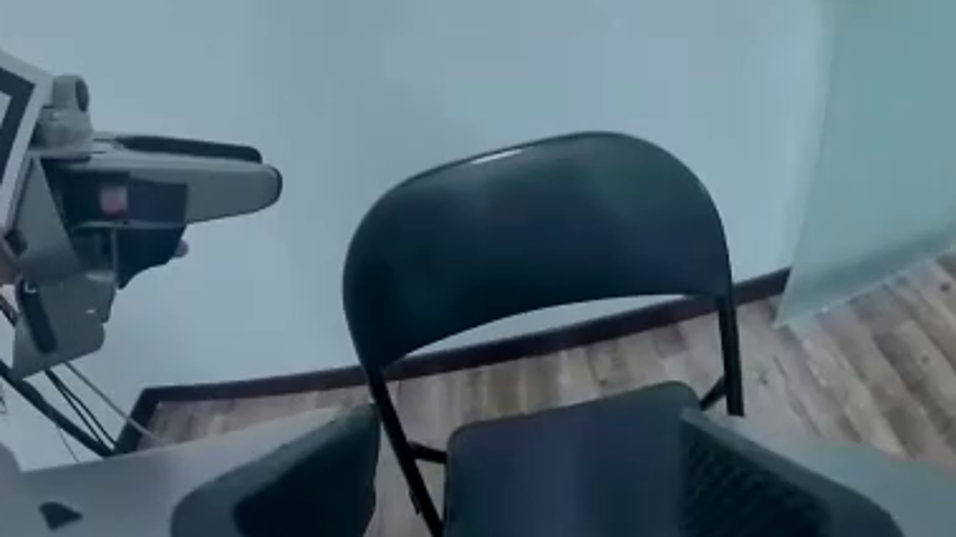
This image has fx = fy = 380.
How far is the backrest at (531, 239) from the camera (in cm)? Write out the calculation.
True span ≈ 41.9 cm
Opposite edges: (343, 279), (711, 202)
Span in pixels = √((711 − 343)² + (279 − 202)²) = 376 px
Distance = focal length × true span ÷ span in pixels = 380 × 41.9 ÷ 376 = 42.3 cm
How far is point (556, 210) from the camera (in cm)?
39.3
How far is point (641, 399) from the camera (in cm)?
54.7
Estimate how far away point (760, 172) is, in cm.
81.5
